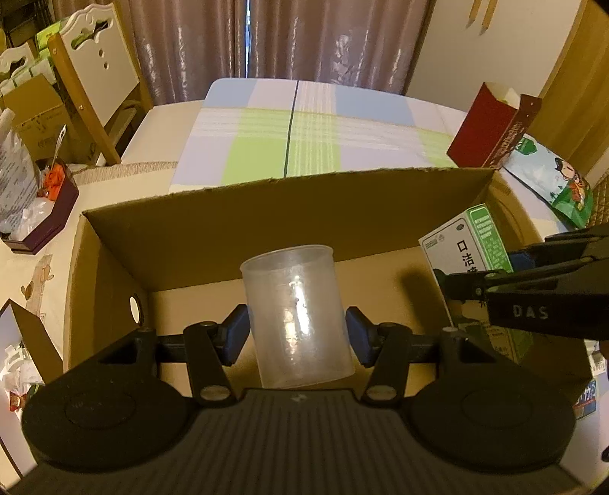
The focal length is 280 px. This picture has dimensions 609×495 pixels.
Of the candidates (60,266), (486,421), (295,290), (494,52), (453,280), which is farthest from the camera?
(494,52)

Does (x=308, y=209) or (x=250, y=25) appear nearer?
(x=308, y=209)

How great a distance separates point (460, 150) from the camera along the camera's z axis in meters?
0.377

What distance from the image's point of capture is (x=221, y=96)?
1.384 ft

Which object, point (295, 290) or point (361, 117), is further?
point (361, 117)

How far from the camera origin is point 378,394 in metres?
0.060

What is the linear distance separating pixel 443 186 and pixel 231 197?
165 mm

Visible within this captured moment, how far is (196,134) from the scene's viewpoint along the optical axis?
36.6 cm

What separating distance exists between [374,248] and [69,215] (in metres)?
0.774

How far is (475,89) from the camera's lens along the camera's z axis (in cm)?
71.8

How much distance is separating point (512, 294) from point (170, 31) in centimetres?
147.7

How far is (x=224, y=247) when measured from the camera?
212 millimetres

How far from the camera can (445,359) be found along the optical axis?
0.073 meters

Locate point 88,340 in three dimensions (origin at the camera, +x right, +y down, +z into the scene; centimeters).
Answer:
(-11.5, 5.3, 11.7)

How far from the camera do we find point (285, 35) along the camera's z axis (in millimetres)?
1053

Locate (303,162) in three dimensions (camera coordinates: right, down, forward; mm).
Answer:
(6, -105, 357)

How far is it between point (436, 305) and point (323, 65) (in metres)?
1.329

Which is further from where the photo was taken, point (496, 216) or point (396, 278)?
point (396, 278)

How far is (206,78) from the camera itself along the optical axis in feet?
3.967

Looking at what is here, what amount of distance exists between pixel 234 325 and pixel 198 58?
4.699 ft

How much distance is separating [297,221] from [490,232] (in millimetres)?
139

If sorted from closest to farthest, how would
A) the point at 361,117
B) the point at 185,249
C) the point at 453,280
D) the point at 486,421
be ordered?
the point at 486,421
the point at 453,280
the point at 185,249
the point at 361,117

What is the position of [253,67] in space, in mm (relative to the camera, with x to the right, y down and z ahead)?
(-222, -851, 1176)
